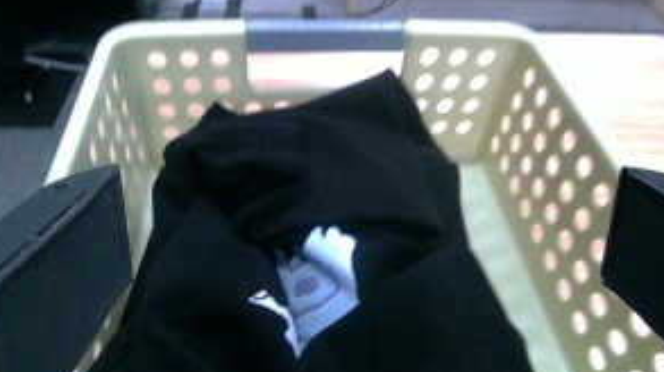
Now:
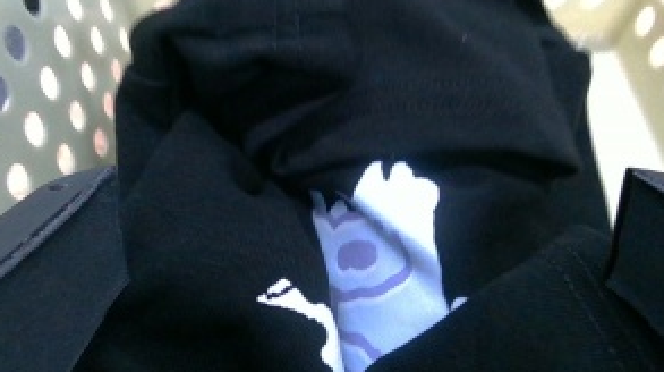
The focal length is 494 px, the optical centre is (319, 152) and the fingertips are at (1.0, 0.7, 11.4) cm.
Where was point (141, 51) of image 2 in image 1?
[174, 158]
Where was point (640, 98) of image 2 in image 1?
[498, 193]
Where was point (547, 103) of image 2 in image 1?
[421, 192]
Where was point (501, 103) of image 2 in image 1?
[392, 191]
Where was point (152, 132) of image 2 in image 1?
[177, 210]
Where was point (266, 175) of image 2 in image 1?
[248, 239]
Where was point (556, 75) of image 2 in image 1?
[429, 177]
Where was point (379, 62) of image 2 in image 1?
[319, 167]
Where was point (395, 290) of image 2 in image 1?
[330, 302]
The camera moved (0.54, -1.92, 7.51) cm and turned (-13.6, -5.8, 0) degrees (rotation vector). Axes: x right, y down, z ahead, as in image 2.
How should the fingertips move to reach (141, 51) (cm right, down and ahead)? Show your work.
Same point in image 1: (174, 158)
Lens distortion: small
Corrected for the turn = (174, 158) rotated by (13.6, 5.8, 0) degrees = (224, 40)
Disparity in x = 224 − 141 = 83 px
Pixels from centre = 224 − 319 = -95 px
Depth = (focal length × move right − pixels from centre × move ahead) / disparity = (494 × 0.54 − (-95) × 7.51) / 83 = (266.76 − (-713.45)) / 83 = 980.21 / 83 = 11.8 cm
Right of the camera = (x − centre x) × depth / focal length = (141 − 319) × 11.8 / 494 = -4.3 cm
Down from the camera = (y − centre y) × depth / focal length = (51 − 152) × 11.8 / 494 = -2.4 cm
From the fingertips = (right, down, depth) − fingertips = (-4.3, -2.4, 11.8) − (1.0, 0.7, 11.4) = (-5.3, -3.1, 0.4) cm
Is that point where the fingertips would close? no
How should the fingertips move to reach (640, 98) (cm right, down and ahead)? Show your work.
Same point in image 1: (498, 193)
Lens distortion: small
Corrected for the turn = (498, 193) rotated by (13.6, 5.8, 0) degrees = (559, 74)
Disparity in x = 559 − 640 = -81 px
Pixels from centre = 559 − 319 = 240 px
Depth = (focal length × move right − pixels from centre × move ahead) / disparity = (494 × 0.54 − 240 × 7.51) / (-81) = (266.76 − 1802.4) / (-81) = -1535.64 / (-81) = 19.0 cm
Right of the camera = (x − centre x) × depth / focal length = (640 − 319) × 19.0 / 494 = 12.3 cm
Down from the camera = (y − centre y) × depth / focal length = (98 − 152) × 19.0 / 494 = -2.1 cm
From the fingertips = (right, down, depth) − fingertips = (12.3, -2.1, 19.0) − (1.0, 0.7, 11.4) = (11.3, -2.8, 7.6) cm
Is that point where the fingertips would close? no
